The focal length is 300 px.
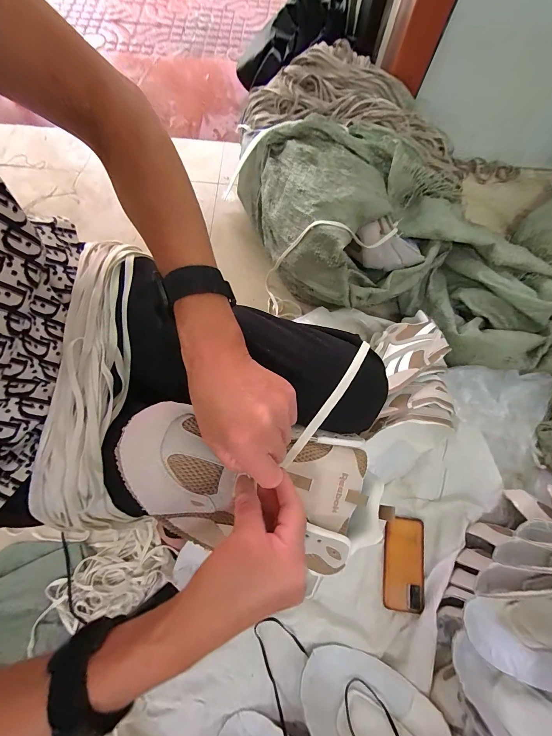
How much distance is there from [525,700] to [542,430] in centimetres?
46.2

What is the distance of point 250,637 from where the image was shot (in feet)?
1.827

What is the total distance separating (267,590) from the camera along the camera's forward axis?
0.179 meters

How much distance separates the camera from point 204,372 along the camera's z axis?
0.714ft

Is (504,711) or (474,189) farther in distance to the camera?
(474,189)

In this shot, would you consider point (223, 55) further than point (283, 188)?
Yes

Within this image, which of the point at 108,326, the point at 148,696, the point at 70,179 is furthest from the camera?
the point at 70,179

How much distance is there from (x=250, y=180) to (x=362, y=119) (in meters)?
0.264

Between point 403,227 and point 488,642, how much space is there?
0.756 meters

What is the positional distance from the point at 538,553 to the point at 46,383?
0.760 meters

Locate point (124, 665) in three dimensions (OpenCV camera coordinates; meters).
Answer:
(-0.085, 0.168, 0.167)

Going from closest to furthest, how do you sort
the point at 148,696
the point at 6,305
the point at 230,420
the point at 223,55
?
the point at 230,420 < the point at 6,305 < the point at 148,696 < the point at 223,55

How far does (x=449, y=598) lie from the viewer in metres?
0.554

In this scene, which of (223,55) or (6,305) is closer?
(6,305)

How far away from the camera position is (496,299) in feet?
2.025

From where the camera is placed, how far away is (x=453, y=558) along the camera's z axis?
578mm

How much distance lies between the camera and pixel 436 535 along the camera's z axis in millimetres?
605

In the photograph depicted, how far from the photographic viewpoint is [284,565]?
18.5cm

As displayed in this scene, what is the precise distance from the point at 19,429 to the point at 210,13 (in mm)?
1577

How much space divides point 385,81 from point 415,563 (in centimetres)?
101.8

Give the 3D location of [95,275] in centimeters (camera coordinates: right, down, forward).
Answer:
(-19.1, -9.8, 31.6)

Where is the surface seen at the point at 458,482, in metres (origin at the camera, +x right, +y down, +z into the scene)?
(0.384, 0.242, 0.635)

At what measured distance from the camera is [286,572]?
184 mm
